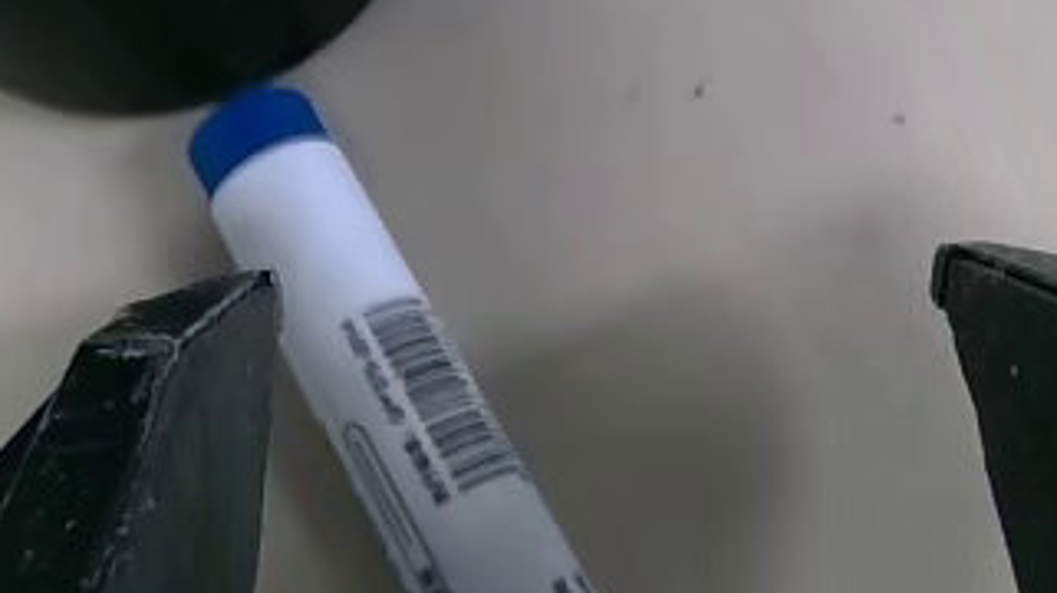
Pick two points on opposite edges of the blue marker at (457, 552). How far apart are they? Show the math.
Real size ≈ 1.3 cm
Edge pixels: (403, 584), (546, 501)
Size in pixels = √((546 − 403)² + (584 − 501)²) = 165 px
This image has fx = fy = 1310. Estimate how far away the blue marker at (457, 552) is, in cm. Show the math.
Distance from the camera = focal length × real size / size in pixels = 1310 × 1.3 / 165 = 10.3 cm
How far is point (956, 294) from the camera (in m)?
0.101
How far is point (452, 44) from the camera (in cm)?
13.7
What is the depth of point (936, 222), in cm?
12.3
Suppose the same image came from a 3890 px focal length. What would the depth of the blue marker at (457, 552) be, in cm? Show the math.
Distance from the camera = focal length × real size / size in pixels = 3890 × 1.3 / 165 = 30.6 cm
